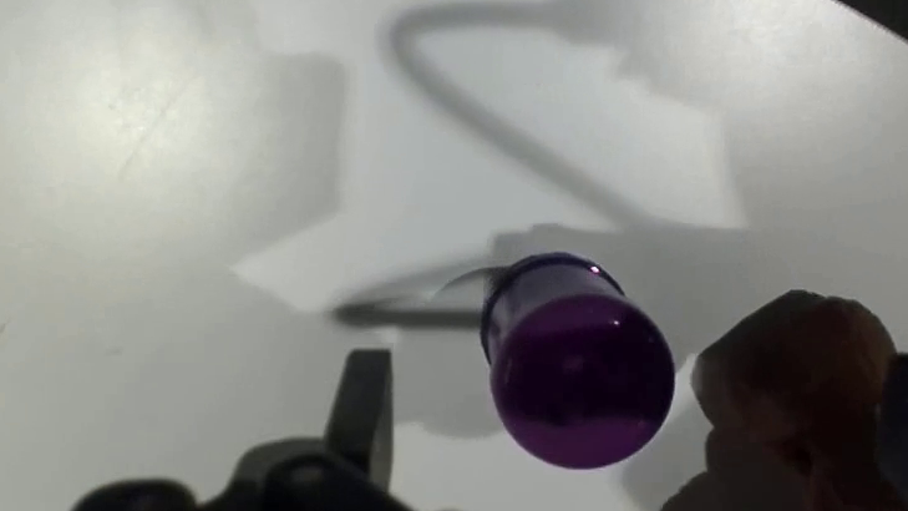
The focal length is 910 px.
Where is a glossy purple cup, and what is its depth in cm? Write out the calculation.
Pixel: (577, 348)
Opposite edges: (502, 422), (633, 305)
Span in pixels = sqrt((633 - 502)**2 + (422 - 305)**2) = 176 px
Actual span ~ 4.2 cm
Depth = focal length * actual span / span in pixels = 910 * 4.2 / 176 = 21.7 cm
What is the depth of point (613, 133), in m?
0.264
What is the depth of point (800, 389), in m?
0.248
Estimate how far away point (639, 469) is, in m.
0.290
